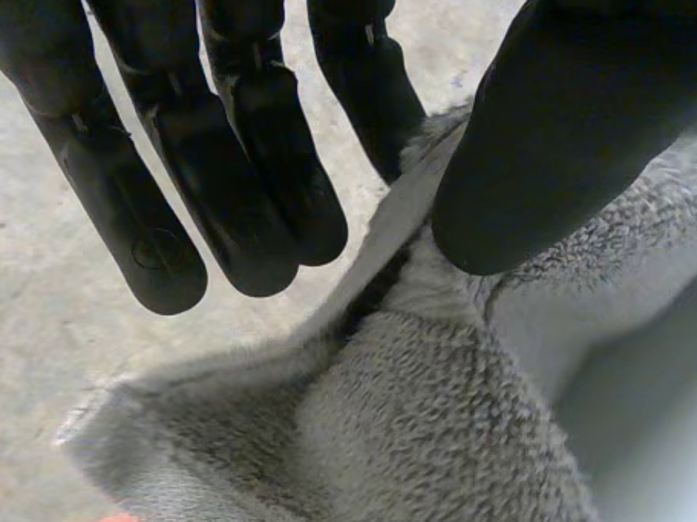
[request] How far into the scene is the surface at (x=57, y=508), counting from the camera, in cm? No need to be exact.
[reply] 55
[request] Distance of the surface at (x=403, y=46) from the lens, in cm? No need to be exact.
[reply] 80
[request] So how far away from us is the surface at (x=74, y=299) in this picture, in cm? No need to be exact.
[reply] 58
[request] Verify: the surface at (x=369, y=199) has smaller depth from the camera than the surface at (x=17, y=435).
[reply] no
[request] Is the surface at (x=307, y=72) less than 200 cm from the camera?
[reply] yes
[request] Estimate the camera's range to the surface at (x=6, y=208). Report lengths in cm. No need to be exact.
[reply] 57
